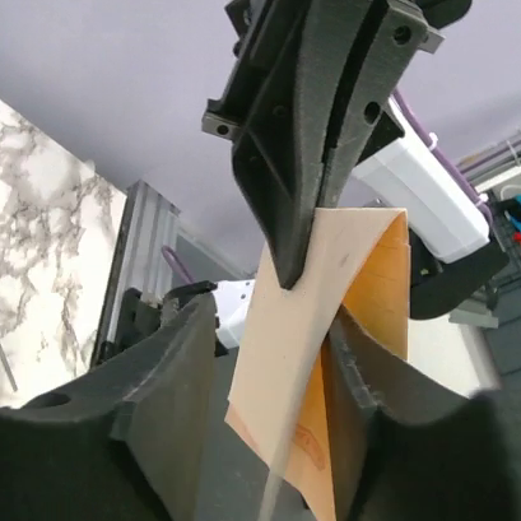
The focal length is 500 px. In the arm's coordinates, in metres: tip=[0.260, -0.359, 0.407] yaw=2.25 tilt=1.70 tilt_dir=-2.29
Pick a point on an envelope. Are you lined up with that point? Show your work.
Envelope: pixel (278, 389)
Going straight down, the gripper lands: left of the image
Offset right in the image ~ 0.043 m
Offset up in the image ~ 0.009 m
Image right, in the arm's axes = (cos(yaw), sin(yaw)) = (cos(2.25), sin(2.25)) = (-0.628, 0.778)
Image up, in the arm's axes = (-sin(yaw), cos(yaw)) = (-0.778, -0.628)
Move = offset right * image right + offset up * image up = 0.043 * (-0.628, 0.778) + 0.009 * (-0.778, -0.628) = (-0.034, 0.028) m
Goal = tip + move = (0.260, -0.359) + (-0.034, 0.028) = (0.226, -0.331) m
Length of the move = sqrt((-0.034)**2 + 0.028**2) = 0.044 m
Lined up (within 0.02 m)? 0.044 >= 0.02, so no
